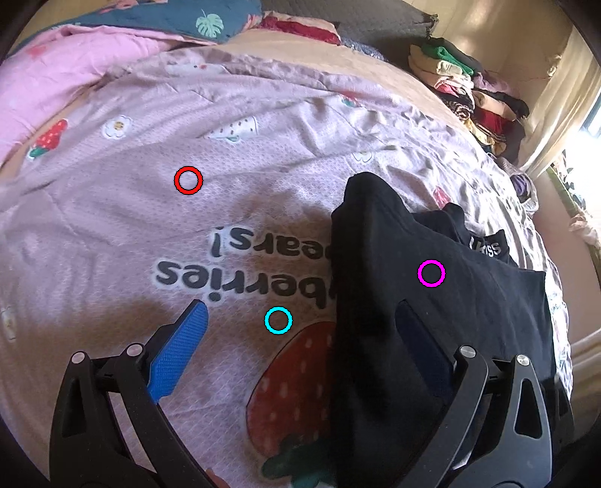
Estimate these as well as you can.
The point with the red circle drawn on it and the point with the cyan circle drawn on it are 12.6 cm apart.
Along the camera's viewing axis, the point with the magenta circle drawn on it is 16.1 cm out.
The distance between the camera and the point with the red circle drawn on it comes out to 16.5 cm.
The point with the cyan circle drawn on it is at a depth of 13.7 cm.
